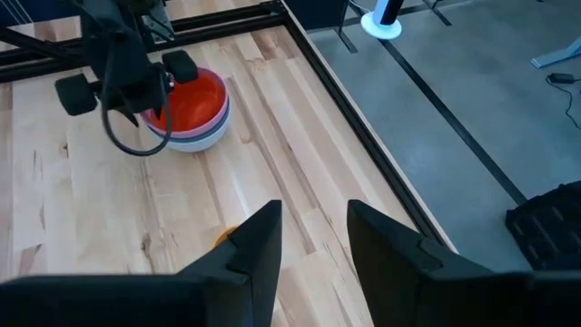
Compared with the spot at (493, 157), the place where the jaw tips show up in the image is lower.
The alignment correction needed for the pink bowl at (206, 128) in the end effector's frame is 14.8 cm left and 6.3 cm down.
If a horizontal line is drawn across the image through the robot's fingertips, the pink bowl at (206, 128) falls above it.
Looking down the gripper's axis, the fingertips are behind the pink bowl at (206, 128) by 38.0 cm.
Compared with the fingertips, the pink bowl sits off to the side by 14.8 cm left.
